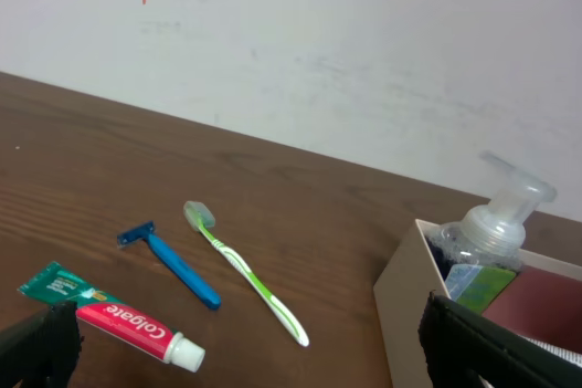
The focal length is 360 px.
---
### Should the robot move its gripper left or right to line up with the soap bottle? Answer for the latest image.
right

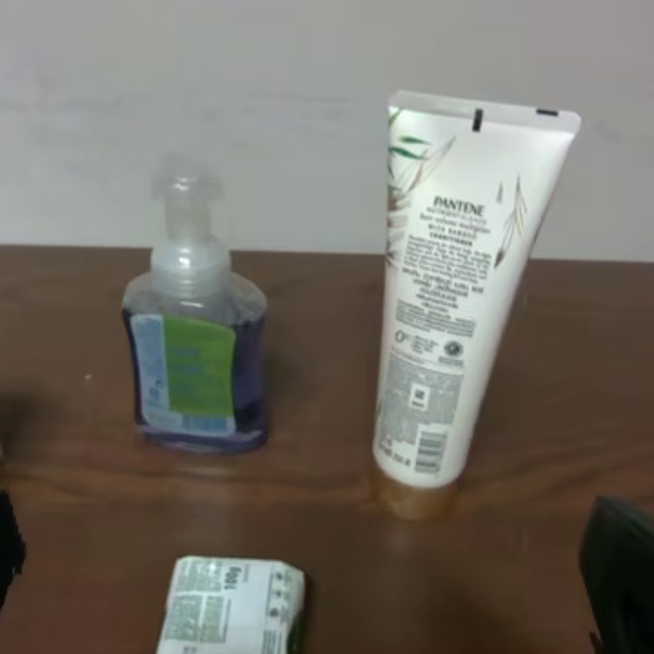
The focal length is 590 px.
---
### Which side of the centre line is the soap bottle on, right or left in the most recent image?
left

